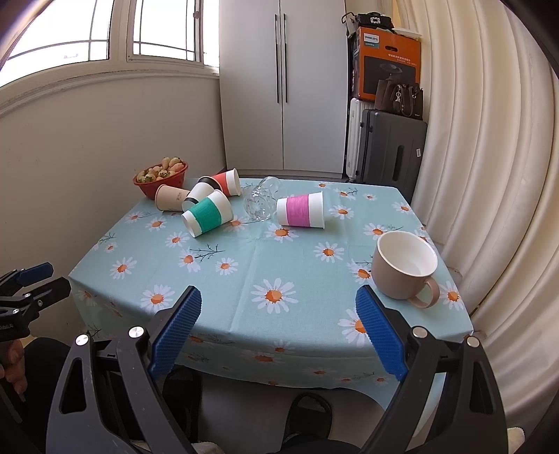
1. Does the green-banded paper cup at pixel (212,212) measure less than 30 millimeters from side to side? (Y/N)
N.
